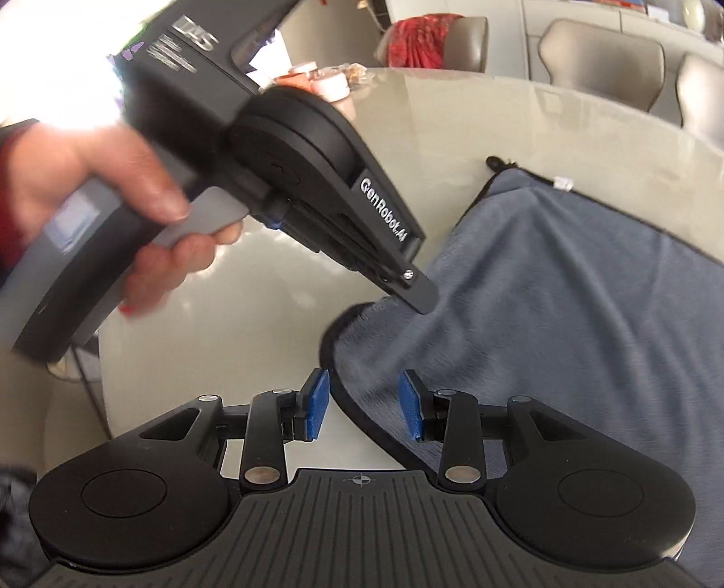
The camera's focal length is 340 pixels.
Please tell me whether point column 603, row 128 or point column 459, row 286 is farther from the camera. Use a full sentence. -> Seen from the camera, of point column 603, row 128 and point column 459, row 286 the further one is point column 603, row 128.
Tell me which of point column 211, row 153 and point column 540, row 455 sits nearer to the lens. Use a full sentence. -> In the depth comparison of point column 211, row 153 and point column 540, row 455, the closer one is point column 540, row 455.
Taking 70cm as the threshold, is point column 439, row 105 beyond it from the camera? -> No.
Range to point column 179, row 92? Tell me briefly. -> From the lens, point column 179, row 92 is about 8.1cm away.
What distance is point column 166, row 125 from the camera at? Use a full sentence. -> Seen from the camera, point column 166, row 125 lies at a depth of 9.3cm.
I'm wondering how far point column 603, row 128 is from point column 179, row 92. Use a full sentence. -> distance from point column 179, row 92 to point column 603, row 128 is roughly 51.8cm
